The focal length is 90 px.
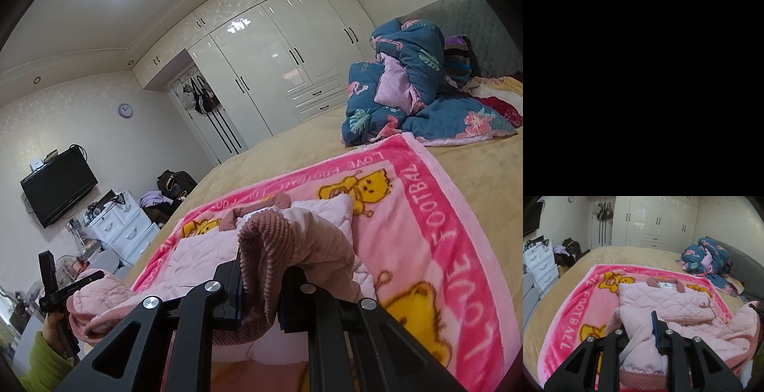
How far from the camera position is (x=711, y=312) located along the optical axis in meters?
0.345

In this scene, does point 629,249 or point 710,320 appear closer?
point 710,320

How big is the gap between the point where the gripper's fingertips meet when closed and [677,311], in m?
0.242

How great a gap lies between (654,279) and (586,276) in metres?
0.467

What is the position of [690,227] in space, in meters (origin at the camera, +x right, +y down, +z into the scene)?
(1.428, -1.955, 2.039)

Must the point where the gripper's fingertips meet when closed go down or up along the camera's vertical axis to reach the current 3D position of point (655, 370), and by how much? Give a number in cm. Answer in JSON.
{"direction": "down", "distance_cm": 2.2}

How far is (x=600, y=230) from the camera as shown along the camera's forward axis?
2338mm

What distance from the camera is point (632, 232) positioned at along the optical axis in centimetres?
209.6

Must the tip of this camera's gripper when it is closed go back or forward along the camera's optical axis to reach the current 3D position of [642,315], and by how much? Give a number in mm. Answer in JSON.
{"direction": "back", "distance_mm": 46}

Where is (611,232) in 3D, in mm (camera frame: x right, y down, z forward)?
(-1039, -1930, 2460)

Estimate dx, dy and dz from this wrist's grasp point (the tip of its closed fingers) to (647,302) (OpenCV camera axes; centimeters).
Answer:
(1.7, 0.3, 22.6)

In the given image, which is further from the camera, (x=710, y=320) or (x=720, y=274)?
(x=720, y=274)

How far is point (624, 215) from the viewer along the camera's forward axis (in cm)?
176.1

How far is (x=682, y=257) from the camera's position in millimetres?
1104

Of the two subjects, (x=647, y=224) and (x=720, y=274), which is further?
(x=647, y=224)

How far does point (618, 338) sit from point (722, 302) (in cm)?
79.6

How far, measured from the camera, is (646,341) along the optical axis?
0.062m

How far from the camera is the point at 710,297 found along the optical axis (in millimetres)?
562

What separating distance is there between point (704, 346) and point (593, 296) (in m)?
0.474

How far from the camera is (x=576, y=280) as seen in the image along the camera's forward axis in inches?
20.19

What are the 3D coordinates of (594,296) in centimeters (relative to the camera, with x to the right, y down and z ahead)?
(-24.2, 2.4, 41.9)

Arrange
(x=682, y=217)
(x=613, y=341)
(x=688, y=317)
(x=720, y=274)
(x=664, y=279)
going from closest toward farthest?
1. (x=613, y=341)
2. (x=688, y=317)
3. (x=664, y=279)
4. (x=720, y=274)
5. (x=682, y=217)

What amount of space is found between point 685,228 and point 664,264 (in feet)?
7.105

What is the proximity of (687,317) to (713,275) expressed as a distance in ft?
2.882

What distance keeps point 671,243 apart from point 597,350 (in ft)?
9.489

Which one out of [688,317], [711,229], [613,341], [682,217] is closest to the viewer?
[613,341]

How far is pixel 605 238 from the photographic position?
8.386 feet
